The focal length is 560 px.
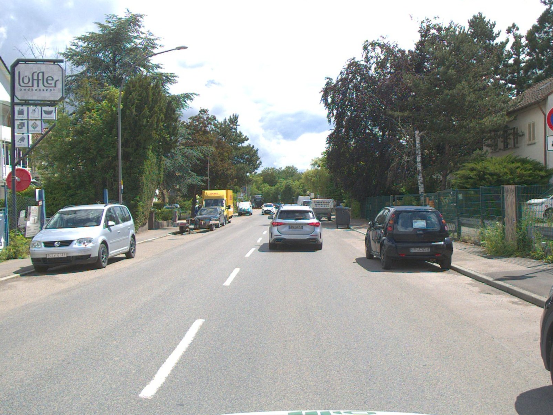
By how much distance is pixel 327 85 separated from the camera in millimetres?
42356

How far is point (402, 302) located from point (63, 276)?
8.51 metres

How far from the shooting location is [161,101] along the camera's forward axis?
107 ft

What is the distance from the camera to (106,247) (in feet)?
49.2

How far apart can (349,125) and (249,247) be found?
2285 centimetres

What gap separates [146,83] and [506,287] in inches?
1057

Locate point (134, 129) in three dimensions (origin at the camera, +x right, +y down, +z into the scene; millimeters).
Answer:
(-7966, -4168, 31760)

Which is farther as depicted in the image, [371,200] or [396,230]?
[371,200]

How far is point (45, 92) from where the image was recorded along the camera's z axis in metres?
19.4

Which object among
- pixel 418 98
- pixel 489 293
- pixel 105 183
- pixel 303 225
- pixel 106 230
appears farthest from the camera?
pixel 418 98

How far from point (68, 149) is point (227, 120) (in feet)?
145

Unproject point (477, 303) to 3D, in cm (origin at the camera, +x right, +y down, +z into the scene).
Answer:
(315, 143, 859)

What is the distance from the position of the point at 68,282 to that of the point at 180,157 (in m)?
26.5

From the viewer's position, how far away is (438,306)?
8.34 meters

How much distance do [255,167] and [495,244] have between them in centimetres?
5948

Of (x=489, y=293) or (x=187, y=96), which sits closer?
(x=489, y=293)

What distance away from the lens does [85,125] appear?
32760 millimetres

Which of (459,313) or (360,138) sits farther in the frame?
(360,138)

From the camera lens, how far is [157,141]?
31862 millimetres

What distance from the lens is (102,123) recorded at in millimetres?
31413

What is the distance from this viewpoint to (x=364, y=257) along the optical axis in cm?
1597

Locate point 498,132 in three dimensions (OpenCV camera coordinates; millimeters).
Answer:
(16135, -5212, 39888)

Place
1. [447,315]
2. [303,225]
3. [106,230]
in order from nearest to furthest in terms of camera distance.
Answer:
[447,315] → [106,230] → [303,225]
